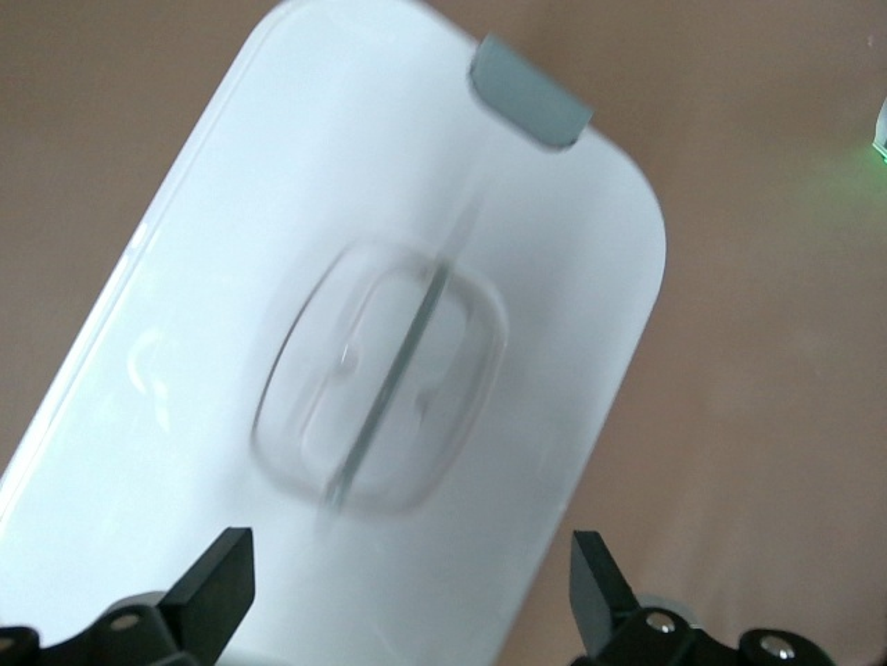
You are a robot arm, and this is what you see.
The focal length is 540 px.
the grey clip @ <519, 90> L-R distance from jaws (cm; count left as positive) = -4.5
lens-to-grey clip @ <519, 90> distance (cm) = 26.4
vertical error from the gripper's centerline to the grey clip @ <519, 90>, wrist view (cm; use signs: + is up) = 17.5
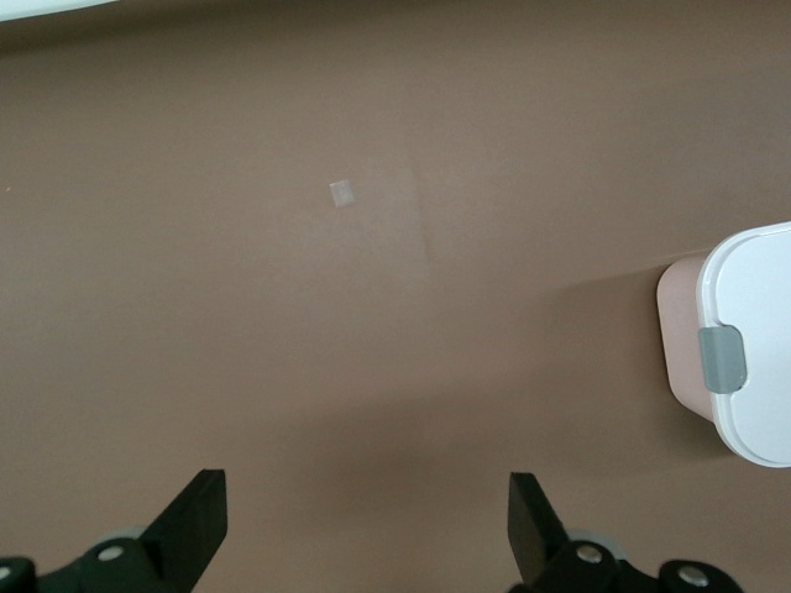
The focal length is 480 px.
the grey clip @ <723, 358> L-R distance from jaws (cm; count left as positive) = -31.8
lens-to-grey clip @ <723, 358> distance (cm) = 45.2
